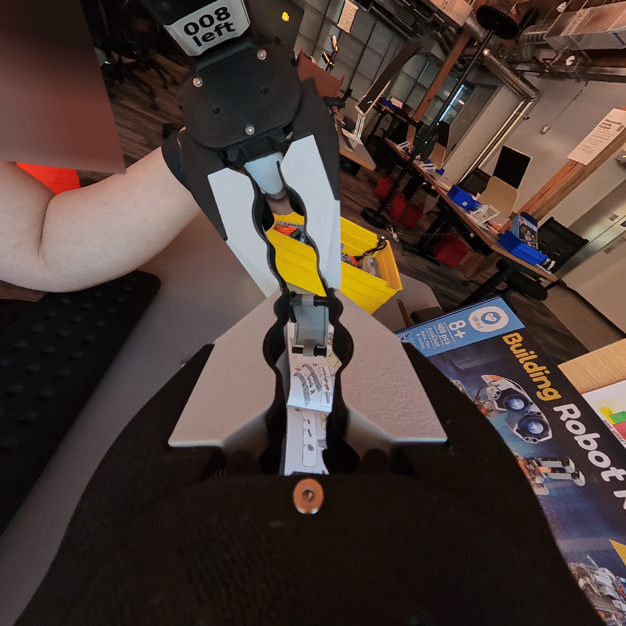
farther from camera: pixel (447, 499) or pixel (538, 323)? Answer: pixel (538, 323)
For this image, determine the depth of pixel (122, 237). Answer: roughly 0.9 ft
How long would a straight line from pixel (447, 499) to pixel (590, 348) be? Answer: roughly 17.9 ft
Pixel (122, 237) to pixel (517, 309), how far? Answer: roughly 14.3 ft
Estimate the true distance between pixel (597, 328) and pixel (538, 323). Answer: roughly 7.8 ft
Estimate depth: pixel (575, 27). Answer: roughly 10.9 ft
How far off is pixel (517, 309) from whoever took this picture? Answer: roughly 11.5 ft
